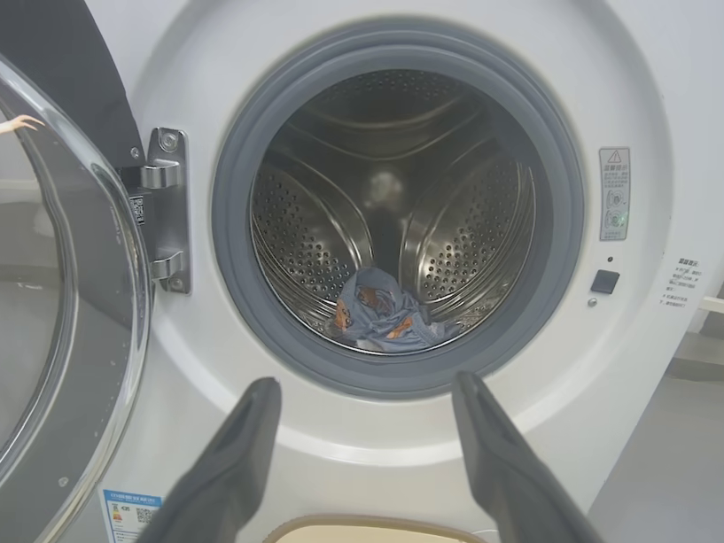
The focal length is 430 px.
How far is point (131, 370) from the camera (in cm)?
23.1
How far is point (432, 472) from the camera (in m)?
0.464
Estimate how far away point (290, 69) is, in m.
0.311
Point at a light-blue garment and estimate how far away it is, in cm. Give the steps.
Location: (380, 315)
Edges: (373, 345), (411, 295)
Apparent span = sqrt((411 - 373)**2 + (345 - 295)**2) = 63 px
Real span ~ 8.2 cm
Depth = focal length * real span / apparent span = 430 * 8.2 / 63 = 56.0 cm
